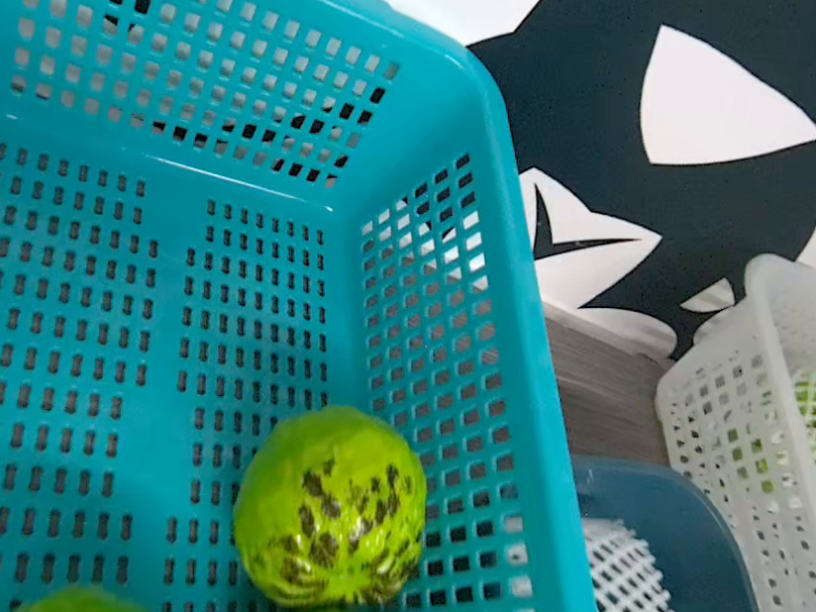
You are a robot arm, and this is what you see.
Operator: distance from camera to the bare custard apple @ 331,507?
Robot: About 23.2 cm
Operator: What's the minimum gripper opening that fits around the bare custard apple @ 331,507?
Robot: About 7.1 cm
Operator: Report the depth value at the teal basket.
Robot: About 31.4 cm
